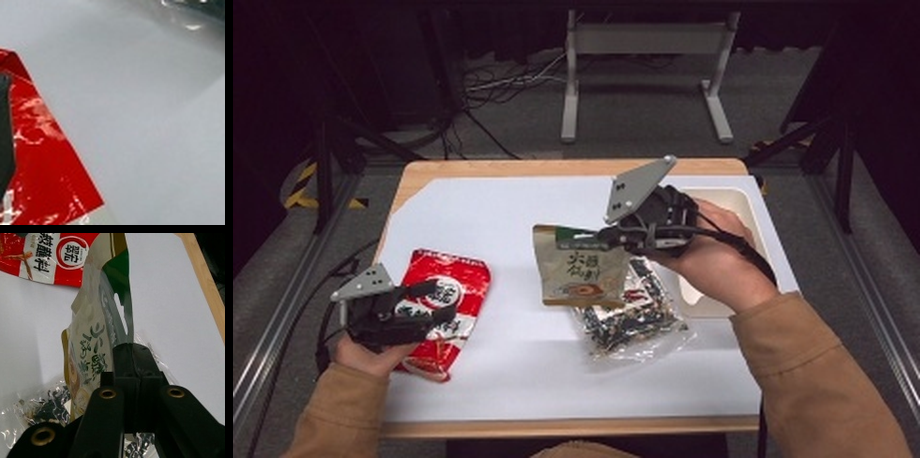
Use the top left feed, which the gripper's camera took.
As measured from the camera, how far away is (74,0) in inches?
11.70

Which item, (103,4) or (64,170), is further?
(103,4)

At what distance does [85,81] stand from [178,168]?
0.241 ft

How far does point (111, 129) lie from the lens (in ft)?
0.75

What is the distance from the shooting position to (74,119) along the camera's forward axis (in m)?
0.23

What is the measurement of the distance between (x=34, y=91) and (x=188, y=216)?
0.314 ft

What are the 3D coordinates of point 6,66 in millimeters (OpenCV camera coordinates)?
(-52, -23, 213)

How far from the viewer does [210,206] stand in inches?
8.16

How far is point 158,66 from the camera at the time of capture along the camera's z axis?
0.27m

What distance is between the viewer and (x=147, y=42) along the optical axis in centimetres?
28.2

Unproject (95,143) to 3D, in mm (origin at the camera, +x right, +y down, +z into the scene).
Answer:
(-9, 16, 220)

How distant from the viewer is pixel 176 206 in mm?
204

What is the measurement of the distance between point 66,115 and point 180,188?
7.1 centimetres

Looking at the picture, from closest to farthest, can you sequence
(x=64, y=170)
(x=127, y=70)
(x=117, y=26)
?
(x=64, y=170)
(x=127, y=70)
(x=117, y=26)

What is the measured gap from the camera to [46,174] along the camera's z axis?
7.54 inches

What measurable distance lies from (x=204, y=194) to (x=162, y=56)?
100 mm

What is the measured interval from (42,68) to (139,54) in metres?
0.06

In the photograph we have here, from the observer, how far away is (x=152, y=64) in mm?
269

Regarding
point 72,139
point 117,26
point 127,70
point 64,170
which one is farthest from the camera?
point 117,26

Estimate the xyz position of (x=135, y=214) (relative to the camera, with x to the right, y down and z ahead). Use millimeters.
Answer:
(10, 47, 197)

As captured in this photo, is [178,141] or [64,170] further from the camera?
[178,141]

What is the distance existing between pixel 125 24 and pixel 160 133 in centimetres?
9.4

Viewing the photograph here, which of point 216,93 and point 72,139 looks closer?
point 72,139
